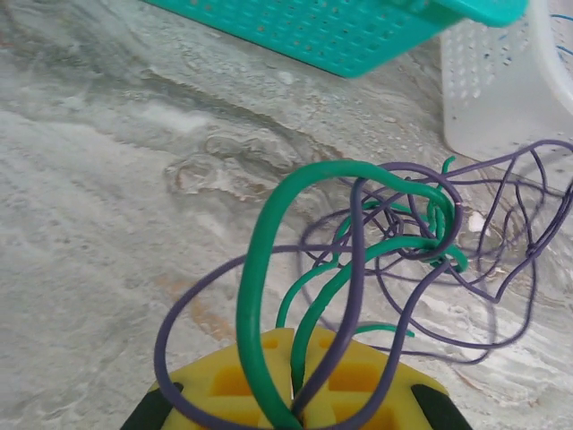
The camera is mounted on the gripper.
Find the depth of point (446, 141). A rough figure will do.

Somewhere near 0.27 m.

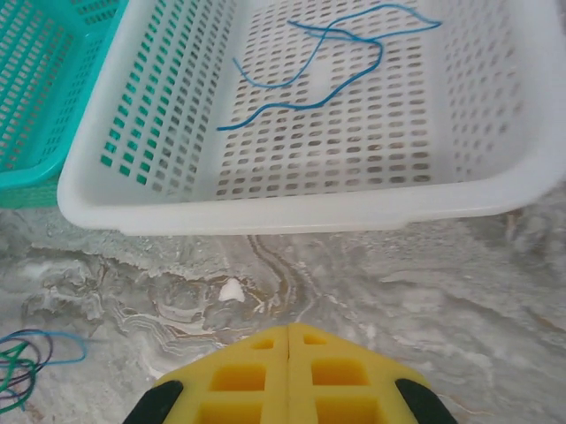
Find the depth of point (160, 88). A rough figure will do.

Somewhere near 0.27 m.

